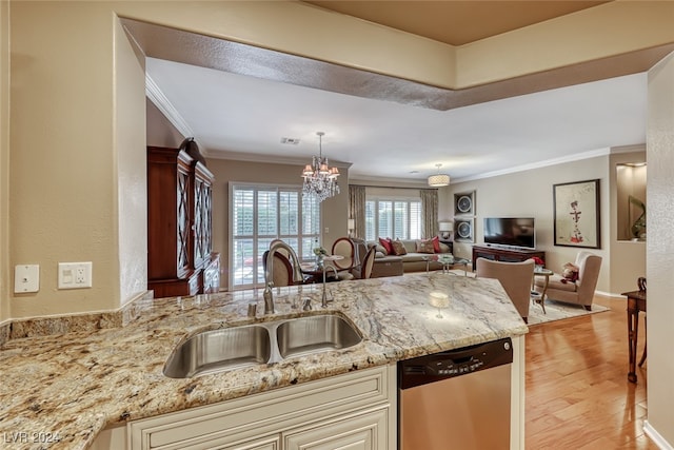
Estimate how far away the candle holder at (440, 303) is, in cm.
166.8
